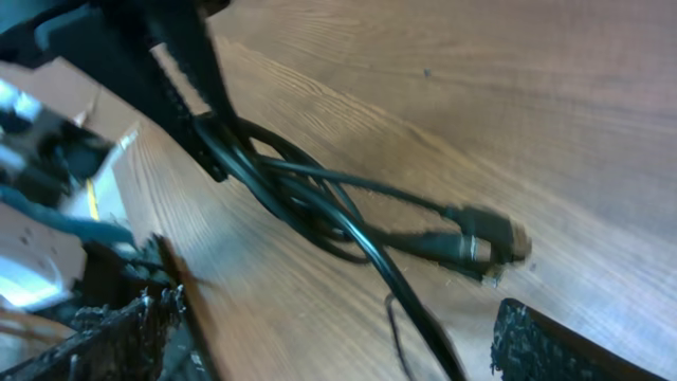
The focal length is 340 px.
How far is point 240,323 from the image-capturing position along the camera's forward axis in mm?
416

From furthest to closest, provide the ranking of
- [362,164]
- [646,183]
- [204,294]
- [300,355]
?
[204,294] > [362,164] > [300,355] > [646,183]

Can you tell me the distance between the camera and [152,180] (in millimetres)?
697

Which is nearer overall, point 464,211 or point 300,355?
point 464,211

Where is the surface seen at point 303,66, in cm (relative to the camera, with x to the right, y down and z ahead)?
(-5.5, -20.7, 57.8)

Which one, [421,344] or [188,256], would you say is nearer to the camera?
[421,344]

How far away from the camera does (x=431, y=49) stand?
0.439m

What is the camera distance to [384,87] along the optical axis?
454mm

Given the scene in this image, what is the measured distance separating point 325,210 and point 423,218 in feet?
0.769

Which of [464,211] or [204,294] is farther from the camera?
[204,294]

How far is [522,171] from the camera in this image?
1.026 ft

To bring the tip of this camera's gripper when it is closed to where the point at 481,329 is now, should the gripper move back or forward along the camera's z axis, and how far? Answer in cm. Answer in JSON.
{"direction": "forward", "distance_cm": 18.3}

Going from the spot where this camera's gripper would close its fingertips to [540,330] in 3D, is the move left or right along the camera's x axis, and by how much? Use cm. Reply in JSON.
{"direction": "right", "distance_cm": 4.5}

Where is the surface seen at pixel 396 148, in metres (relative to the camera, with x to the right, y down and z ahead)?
(0.070, -0.047, 0.401)

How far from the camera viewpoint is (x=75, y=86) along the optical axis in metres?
0.745

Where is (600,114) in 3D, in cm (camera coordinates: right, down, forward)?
(23.1, -6.5, 29.7)

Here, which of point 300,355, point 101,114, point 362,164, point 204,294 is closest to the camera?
point 300,355

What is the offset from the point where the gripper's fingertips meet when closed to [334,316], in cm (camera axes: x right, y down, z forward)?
(-0.1, 9.7, 25.8)

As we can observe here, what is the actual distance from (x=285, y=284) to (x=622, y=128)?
362 mm

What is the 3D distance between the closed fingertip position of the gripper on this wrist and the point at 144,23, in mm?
121

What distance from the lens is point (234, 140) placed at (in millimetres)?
137

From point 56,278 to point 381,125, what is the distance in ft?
1.253

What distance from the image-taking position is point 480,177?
33.2 cm

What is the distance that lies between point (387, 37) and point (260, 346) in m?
0.440

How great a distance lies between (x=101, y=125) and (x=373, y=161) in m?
0.733

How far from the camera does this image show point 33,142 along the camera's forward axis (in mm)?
2956

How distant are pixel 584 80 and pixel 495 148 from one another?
0.323 ft
